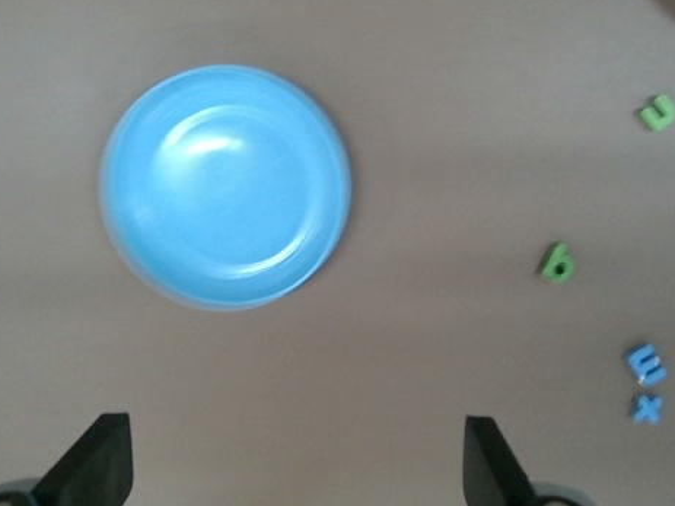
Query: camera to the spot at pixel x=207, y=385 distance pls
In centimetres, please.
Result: 52.3 centimetres
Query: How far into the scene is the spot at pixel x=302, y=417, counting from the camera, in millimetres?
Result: 532 millimetres
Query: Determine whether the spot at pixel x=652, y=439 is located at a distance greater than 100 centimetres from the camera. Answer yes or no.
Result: no
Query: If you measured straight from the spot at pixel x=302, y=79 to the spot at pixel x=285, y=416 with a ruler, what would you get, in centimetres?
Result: 30.4 centimetres
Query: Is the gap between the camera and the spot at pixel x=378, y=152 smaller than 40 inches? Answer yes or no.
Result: yes
